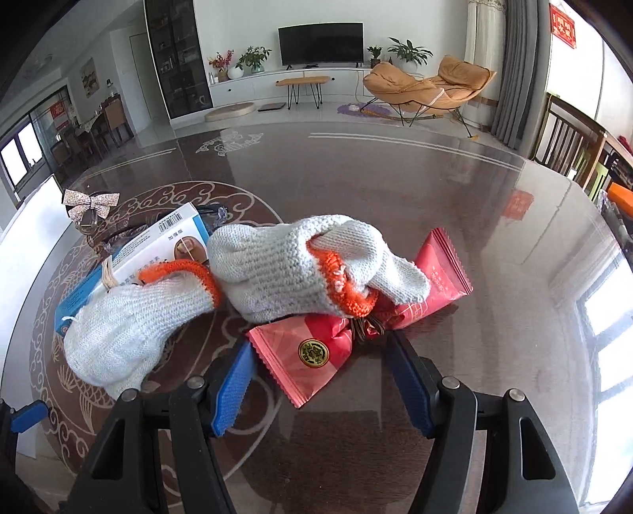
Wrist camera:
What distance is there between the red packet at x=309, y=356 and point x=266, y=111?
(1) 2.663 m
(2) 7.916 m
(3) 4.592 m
1

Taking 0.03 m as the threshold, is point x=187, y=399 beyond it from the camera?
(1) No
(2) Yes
2

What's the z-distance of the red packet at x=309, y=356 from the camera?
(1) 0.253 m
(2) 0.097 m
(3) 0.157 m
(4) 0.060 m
2

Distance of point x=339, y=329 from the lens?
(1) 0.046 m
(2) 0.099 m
2

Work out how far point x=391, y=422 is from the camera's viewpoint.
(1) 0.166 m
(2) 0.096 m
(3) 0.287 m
2

